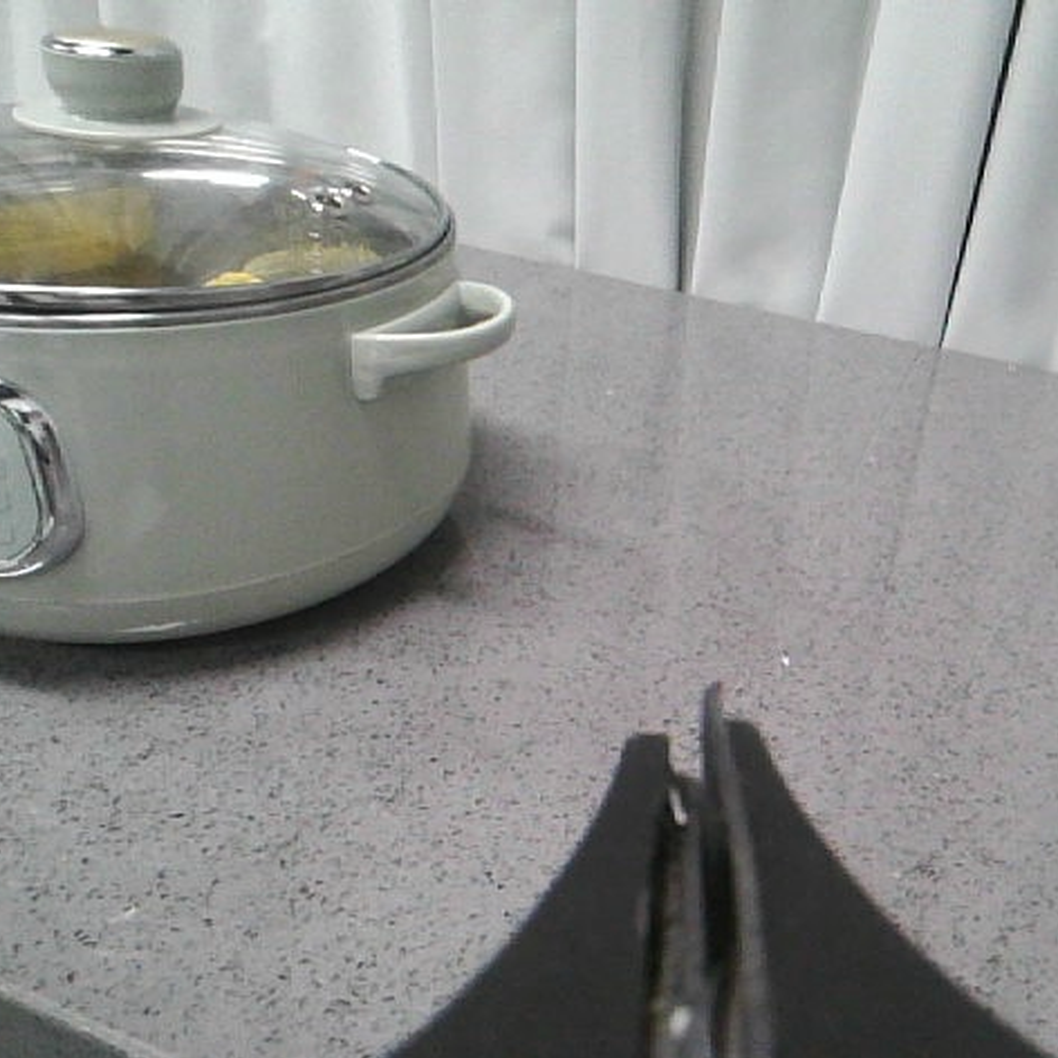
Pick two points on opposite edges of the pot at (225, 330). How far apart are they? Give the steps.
True size: about 19.7 cm
Opposite edges: (238, 126), (238, 624)
Apparent size = 624 - 126 = 498 px
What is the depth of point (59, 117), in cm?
40.0
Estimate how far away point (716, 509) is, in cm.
55.0
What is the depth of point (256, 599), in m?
0.400
